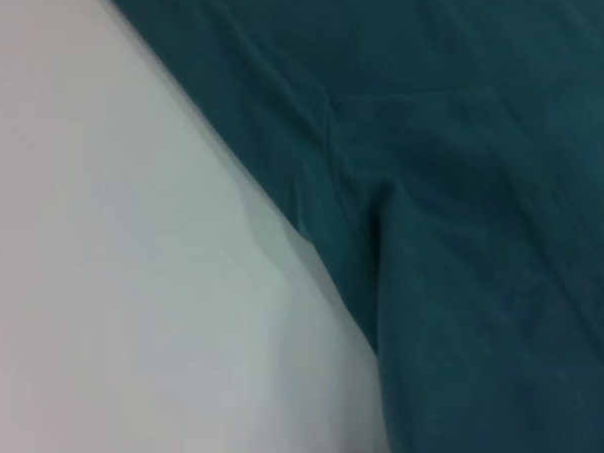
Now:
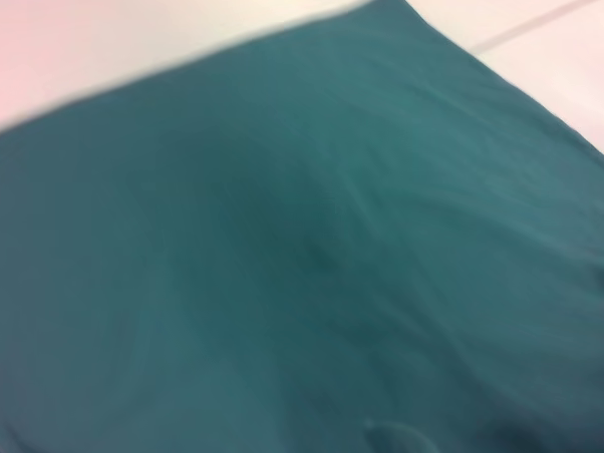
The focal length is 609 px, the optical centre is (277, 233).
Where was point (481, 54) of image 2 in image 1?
out of view
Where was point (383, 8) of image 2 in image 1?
out of view
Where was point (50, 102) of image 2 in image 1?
out of view
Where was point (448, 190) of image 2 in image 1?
out of view
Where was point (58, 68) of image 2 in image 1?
out of view
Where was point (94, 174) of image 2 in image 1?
out of view
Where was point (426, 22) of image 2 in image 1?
out of view
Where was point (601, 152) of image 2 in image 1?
out of view
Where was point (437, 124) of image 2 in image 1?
out of view
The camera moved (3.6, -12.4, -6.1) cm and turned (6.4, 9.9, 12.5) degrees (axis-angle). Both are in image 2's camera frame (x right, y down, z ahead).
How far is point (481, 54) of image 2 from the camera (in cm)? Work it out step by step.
Match in image 1: out of view, so can't triangulate
Depth by eye ≈ 60.1 cm
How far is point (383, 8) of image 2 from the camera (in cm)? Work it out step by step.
Match in image 1: out of view, so can't triangulate
Depth by eye ≈ 62.1 cm
